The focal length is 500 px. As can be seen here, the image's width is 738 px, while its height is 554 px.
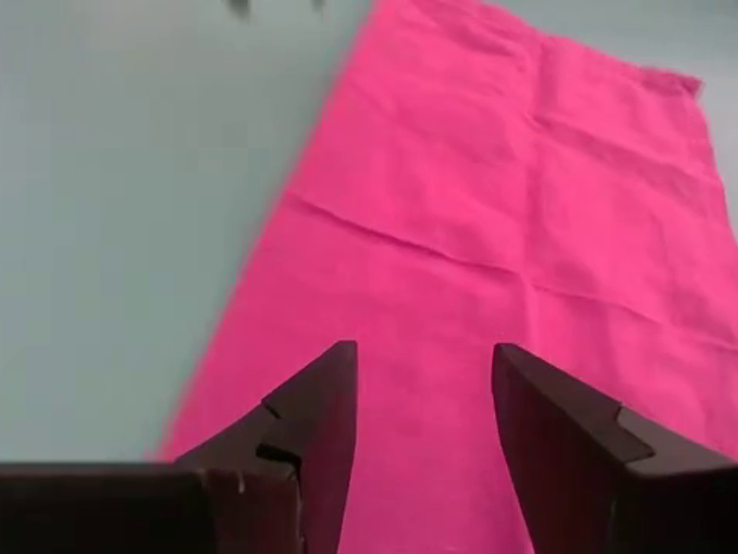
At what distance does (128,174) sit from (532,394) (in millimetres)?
202

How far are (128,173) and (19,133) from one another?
50 millimetres

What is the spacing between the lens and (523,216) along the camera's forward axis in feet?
0.776

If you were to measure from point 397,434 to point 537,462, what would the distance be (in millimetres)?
96

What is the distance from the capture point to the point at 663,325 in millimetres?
220

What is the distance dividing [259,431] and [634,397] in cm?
18.1

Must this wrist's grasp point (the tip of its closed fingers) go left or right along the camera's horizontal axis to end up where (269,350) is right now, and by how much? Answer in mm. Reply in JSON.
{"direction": "left", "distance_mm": 48}

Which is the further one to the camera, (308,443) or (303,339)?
(303,339)

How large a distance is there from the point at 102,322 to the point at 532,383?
0.519ft

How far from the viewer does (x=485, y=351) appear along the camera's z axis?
195 mm

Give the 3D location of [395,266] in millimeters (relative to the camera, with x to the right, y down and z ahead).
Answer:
(11, -4, 209)

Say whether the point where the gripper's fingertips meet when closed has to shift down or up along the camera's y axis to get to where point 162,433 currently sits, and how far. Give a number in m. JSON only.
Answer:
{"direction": "down", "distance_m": 0.031}

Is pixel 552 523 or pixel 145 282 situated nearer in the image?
pixel 552 523

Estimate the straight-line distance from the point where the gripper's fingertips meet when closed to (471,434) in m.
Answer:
0.080

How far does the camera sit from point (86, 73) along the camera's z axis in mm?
244

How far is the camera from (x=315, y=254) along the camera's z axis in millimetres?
206

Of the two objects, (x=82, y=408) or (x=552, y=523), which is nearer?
(x=552, y=523)

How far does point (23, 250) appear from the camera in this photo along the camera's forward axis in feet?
0.620

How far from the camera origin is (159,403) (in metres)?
0.166

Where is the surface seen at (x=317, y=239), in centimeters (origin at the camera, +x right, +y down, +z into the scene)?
(-2.2, -1.6, 21.0)

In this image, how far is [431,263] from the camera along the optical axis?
0.697 feet

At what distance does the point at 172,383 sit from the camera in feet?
0.559

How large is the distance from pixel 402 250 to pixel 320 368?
131 millimetres

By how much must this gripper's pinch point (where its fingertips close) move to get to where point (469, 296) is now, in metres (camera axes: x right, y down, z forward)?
(0.030, -0.011, 0.098)

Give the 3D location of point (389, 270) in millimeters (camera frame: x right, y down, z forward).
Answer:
(9, -3, 208)
